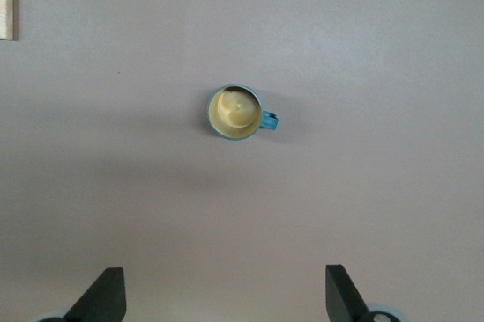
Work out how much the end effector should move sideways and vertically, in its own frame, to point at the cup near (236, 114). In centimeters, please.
It's 0.8 cm left and 6.5 cm up in the gripper's frame.
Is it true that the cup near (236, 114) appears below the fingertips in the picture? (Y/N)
N.
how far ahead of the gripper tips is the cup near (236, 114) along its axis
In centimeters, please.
43.4 cm or so.
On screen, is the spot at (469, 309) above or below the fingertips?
The spot at (469, 309) appears below the fingertips in the photo.
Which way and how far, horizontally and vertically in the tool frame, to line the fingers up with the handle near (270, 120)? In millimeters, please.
You'd move 47 mm right and 56 mm up.
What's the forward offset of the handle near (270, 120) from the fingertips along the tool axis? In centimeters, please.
39.9 cm forward.
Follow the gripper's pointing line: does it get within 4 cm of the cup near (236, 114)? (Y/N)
N.
